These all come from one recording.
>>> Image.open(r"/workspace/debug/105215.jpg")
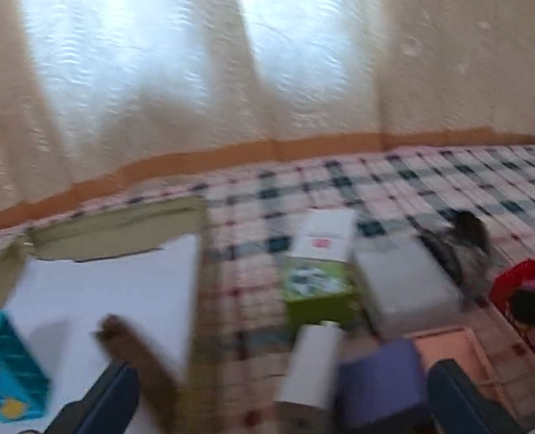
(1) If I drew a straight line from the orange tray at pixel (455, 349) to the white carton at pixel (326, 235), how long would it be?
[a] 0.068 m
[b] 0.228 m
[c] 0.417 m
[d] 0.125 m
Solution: [d]
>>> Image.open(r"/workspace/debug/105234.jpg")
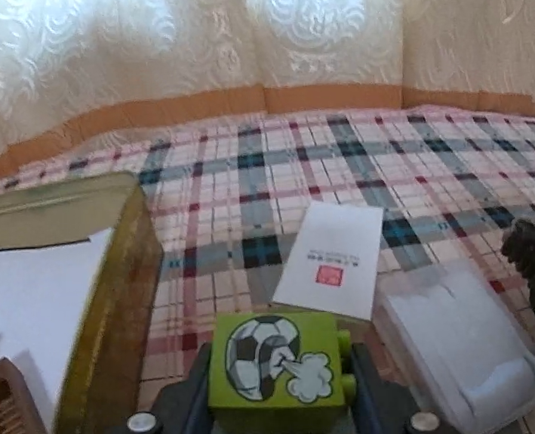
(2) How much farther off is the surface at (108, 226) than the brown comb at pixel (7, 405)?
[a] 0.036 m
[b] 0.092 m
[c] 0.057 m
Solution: [b]
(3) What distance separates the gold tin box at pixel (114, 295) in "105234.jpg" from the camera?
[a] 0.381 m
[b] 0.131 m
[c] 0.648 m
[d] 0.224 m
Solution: [b]
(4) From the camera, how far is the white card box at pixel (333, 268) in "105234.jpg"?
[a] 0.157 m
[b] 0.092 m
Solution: [a]
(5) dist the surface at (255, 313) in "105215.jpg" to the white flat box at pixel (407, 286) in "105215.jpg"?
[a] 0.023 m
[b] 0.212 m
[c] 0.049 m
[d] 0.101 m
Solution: [d]
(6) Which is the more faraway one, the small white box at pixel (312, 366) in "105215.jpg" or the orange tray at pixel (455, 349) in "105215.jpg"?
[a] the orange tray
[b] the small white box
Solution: [a]
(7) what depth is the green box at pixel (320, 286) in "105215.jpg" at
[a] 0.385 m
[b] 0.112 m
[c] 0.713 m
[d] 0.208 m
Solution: [d]
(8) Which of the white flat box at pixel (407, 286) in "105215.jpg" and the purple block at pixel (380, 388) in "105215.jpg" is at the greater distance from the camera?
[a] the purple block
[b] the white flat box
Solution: [b]
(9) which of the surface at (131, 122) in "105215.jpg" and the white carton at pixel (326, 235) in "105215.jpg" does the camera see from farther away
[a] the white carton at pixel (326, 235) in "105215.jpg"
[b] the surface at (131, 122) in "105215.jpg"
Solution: [b]
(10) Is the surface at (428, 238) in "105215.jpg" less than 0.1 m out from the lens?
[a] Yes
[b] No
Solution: [b]
